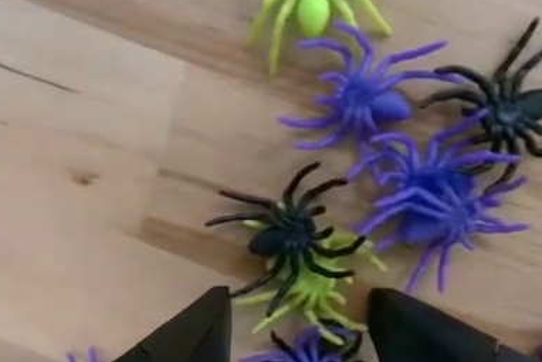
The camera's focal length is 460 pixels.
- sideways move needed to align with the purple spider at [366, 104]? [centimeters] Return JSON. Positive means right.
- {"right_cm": 1.0}
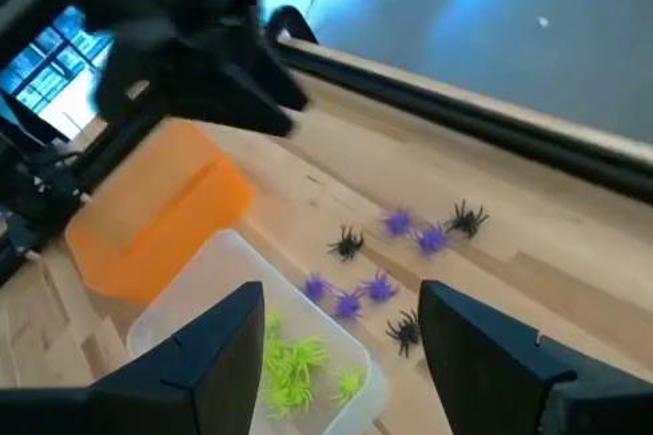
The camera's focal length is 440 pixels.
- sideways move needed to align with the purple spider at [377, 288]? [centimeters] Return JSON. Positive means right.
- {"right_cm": 4.4}
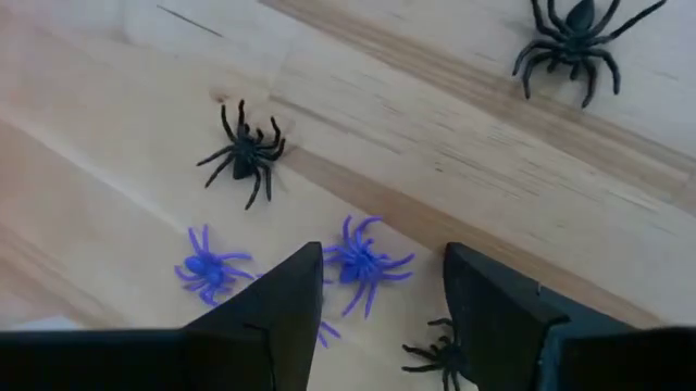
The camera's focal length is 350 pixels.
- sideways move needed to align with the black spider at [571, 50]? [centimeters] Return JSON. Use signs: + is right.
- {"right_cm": 4.5}
